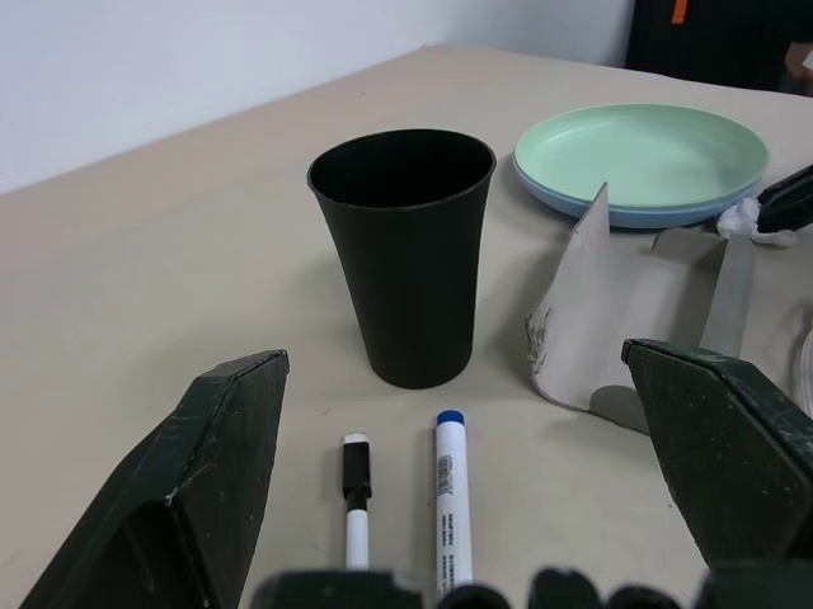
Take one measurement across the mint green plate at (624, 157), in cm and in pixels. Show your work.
Physical size ≈ 17.7 cm
Edge pixels: (515, 157), (767, 157)
Size in pixels = 767 - 515 = 252 px
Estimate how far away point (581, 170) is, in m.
0.409
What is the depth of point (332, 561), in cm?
19.0
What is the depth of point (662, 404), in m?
0.090
